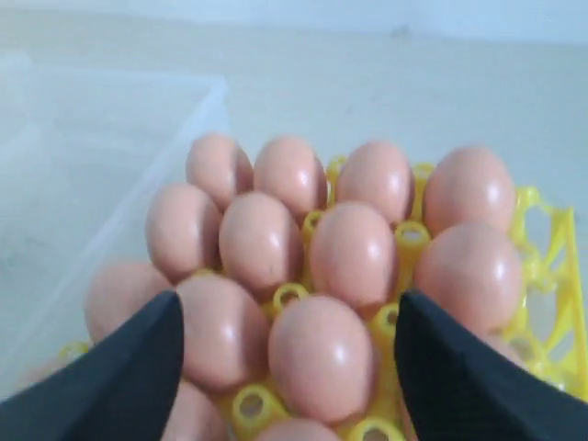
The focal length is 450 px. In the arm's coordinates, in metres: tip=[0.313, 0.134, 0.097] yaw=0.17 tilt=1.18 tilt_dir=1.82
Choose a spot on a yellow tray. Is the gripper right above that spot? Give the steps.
Yellow tray: at (549, 276)
Going straight down, the gripper lands at: (321, 422)
Error right in the image ≈ 0.112 m
Error up in the image ≈ 0.072 m
Image right, in the arm's axes = (cos(yaw), sin(yaw)) = (cos(0.17), sin(0.17)) = (0.986, 0.169)
Image up, in the arm's axes = (-sin(yaw), cos(yaw)) = (-0.169, 0.986)
Move = error right * image right + error up * image up = 0.112 * (0.986, 0.169) + 0.072 * (-0.169, 0.986) = (0.098, 0.090) m
Target = tip + move = (0.313, 0.134) + (0.098, 0.090) = (0.411, 0.224) m
Length of the move = sqrt(0.098^2 + 0.090^2) = 0.133 m
Lined up (within 0.02 m)? 0.133 >= 0.02, so no
